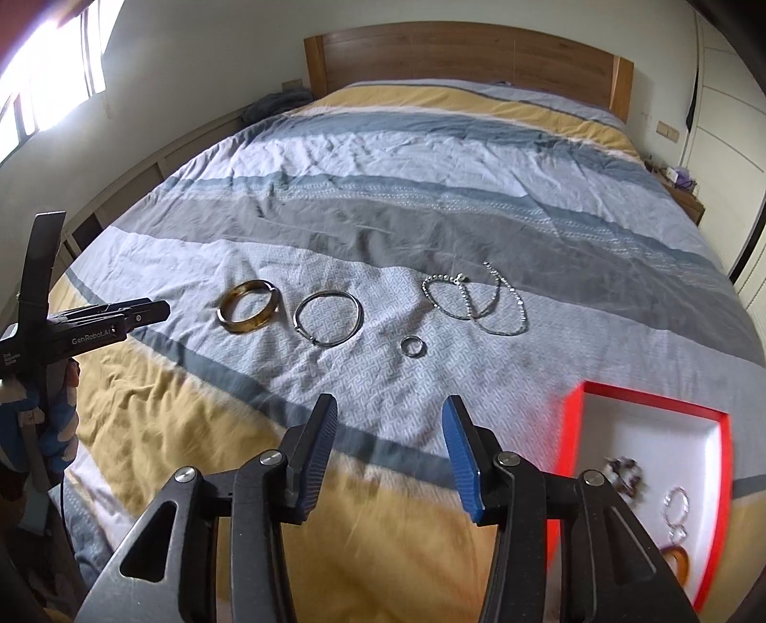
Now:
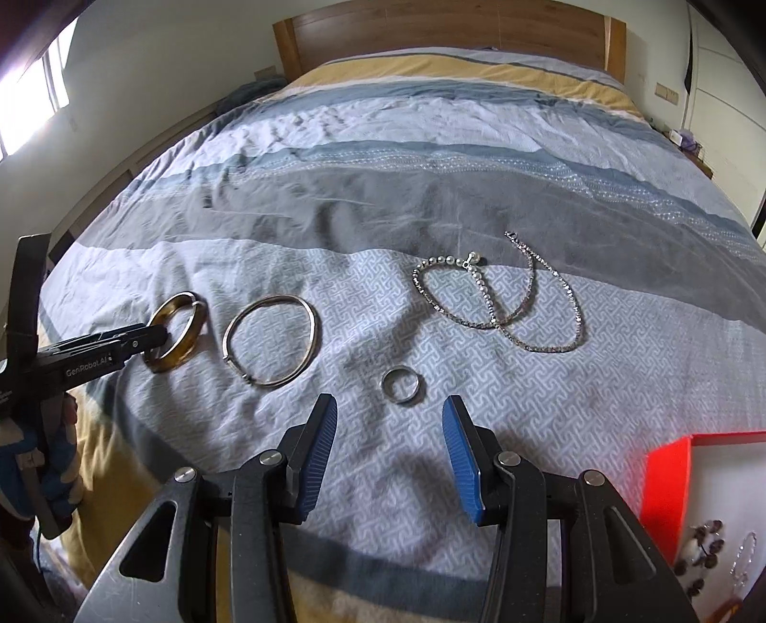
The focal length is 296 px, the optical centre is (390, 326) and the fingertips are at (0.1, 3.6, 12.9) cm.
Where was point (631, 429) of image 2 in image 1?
[552, 383]
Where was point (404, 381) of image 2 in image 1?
[414, 344]
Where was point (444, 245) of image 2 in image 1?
[443, 267]
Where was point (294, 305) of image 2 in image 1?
[344, 297]
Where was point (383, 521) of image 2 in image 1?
[399, 420]
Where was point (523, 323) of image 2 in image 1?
[487, 318]
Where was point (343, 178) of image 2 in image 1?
[374, 210]
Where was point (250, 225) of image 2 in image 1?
[307, 239]
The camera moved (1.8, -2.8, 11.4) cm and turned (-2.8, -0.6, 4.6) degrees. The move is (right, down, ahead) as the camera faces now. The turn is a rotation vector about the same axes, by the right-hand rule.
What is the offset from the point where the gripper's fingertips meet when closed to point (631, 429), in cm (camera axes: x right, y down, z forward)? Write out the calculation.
In image 1: (552, 383)
Lens distortion: too large to triangulate
Depth ≈ 11.0 cm
Right of the camera ≈ 12.7 cm
Down from the camera ≈ 5.4 cm
Offset = (right, down, depth) − fingertips = (12.7, 5.4, 11.0) − (0.1, 3.6, 12.9) = (12.6, 1.8, -1.9) cm
Between the fingers? no
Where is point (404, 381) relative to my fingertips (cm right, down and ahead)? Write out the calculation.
In image 1: (414, 344)
Lens distortion: small
Without the rotation = (414, 344) rotated by (2.8, 0.6, -4.6) degrees = (418, 327)
Parallax in y = 327 − 381 = -54 px
Pixels from centre = 327 − 326 = 1 px
Depth = (focal length × move down − pixels from centre × move ahead) / parallax = (296 × (-2.8) − 1 × 11.4) / (-54) = (-828.8 − 11.4) / (-54) = -840.2 / (-54) = 15.6 cm
Right of the camera = (x − centre x) × depth / focal length = (404 − 390) × 15.6 / 296 = 0.7 cm
Down from the camera = (y − centre y) × depth / focal length = (381 − 326) × 15.6 / 296 = 2.9 cm
Offset = (right, down, depth) − fingertips = (0.7, 2.9, 15.6) − (0.1, 3.6, 12.9) = (0.6, -0.7, 2.7) cm
Between the fingers? no
